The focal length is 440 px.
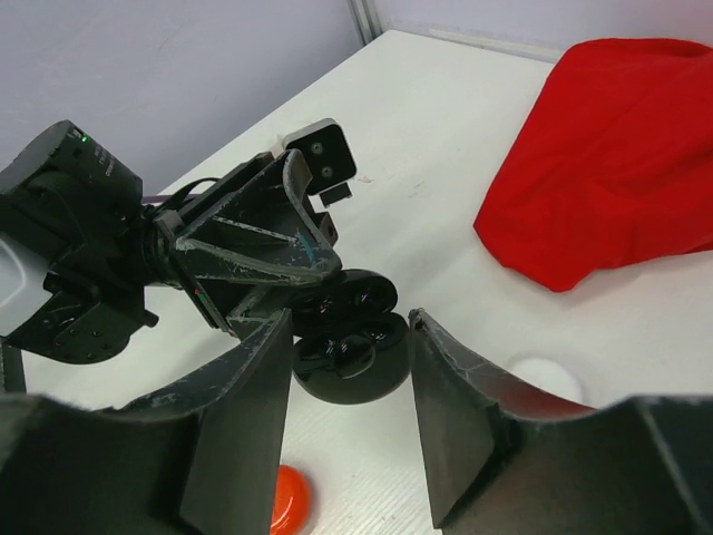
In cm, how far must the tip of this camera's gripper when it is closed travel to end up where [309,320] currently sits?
3.1

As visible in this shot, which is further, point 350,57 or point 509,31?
point 350,57

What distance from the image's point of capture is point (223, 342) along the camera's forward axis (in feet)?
1.377

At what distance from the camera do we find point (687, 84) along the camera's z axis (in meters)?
0.326

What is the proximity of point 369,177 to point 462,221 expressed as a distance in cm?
13.4

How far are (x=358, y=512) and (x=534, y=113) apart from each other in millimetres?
377

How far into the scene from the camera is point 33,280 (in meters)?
0.246

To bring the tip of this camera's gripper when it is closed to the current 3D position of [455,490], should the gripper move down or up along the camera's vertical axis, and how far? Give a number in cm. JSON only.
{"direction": "down", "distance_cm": 2.6}

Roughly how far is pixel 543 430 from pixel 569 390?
0.263m

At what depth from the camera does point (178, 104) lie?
640mm

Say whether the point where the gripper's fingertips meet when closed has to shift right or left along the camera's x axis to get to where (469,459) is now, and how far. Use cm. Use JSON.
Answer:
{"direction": "right", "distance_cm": 2.1}

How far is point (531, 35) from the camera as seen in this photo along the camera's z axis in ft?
1.720

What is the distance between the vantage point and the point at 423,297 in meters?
0.375

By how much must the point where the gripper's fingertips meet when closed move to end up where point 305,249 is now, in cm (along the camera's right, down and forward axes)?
(-2.0, -2.5, 4.1)

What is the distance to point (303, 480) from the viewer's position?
0.300 meters

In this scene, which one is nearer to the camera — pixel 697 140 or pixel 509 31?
pixel 697 140

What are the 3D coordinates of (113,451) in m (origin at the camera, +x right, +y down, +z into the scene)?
(-0.025, 0.019, 0.044)

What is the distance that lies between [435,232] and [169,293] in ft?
0.988

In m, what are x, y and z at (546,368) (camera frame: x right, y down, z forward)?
(0.126, 0.066, 0.287)

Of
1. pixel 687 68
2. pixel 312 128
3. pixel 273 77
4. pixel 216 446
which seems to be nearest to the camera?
pixel 216 446

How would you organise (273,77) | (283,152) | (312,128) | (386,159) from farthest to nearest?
(273,77)
(386,159)
(312,128)
(283,152)

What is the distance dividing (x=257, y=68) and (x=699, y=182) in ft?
1.987

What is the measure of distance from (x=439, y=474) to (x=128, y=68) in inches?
26.15

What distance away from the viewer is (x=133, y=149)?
635 millimetres

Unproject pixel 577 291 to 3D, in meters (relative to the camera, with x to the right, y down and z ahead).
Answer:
(0.170, 0.017, 0.333)

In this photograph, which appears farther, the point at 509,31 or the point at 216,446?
the point at 509,31

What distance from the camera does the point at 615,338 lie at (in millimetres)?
303
